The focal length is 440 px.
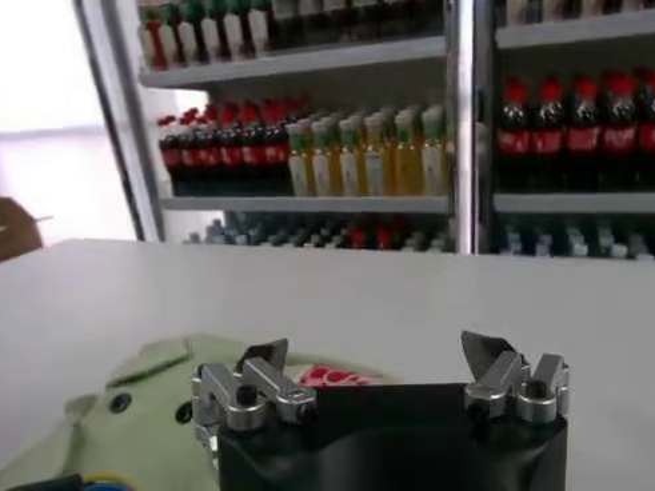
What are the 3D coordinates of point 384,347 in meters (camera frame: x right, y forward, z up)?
(0.052, 0.390, -0.091)

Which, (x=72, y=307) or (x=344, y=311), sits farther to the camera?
(x=72, y=307)

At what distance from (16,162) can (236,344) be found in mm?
2784

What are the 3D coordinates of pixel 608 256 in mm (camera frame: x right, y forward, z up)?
(646, 957, -26)

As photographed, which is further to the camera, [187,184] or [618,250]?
[187,184]

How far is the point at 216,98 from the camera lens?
1603 millimetres

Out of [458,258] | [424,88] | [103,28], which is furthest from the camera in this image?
[103,28]

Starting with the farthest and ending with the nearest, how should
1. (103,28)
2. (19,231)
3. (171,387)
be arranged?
(19,231) > (103,28) > (171,387)

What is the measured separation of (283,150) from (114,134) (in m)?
0.487

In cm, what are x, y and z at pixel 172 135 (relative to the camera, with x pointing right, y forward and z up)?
(-44.6, 133.1, 31.9)

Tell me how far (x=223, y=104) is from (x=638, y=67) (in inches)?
50.23

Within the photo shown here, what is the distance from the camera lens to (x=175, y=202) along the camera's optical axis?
1404mm

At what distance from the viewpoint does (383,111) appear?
1.170m

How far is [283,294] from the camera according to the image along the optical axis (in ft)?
1.697

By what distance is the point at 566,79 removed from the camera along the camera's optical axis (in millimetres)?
1130

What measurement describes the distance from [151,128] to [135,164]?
0.236m

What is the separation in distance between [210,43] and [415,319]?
107.7 centimetres

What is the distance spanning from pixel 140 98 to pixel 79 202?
2.565ft

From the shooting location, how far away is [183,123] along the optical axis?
1339 mm

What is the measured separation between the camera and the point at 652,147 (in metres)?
0.857

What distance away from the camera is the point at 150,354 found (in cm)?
42.3

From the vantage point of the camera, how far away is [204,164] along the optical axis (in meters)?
1.310

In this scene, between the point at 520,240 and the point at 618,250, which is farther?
the point at 520,240
